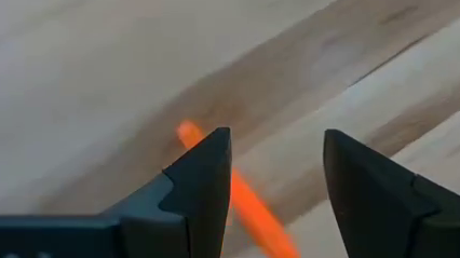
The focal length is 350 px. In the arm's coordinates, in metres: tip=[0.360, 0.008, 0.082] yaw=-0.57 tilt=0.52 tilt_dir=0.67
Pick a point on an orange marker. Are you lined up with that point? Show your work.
Orange marker: pixel (262, 225)
Where the gripper would land: (246, 143)
Gap right in the image ≈ 0.008 m
Gap up in the image ≈ -0.041 m
Image right, in the arm's axes = (cos(yaw), sin(yaw)) = (cos(-0.57), sin(-0.57)) = (0.842, -0.540)
Image up, in the arm's axes = (-sin(yaw), cos(yaw)) = (0.540, 0.842)
Move = gap right × image right + gap up × image up = 0.008 × (0.842, -0.540) + (-0.041) × (0.540, 0.842) = (-0.015, -0.039) m
New position = tip + move = (0.360, 0.008) + (-0.015, -0.039) = (0.345, -0.031) m
Length of the move = √((-0.015)² + (-0.039)²) = 0.042 m
Lined up (within 0.02 m)? 0.042 ≥ 0.02, so no
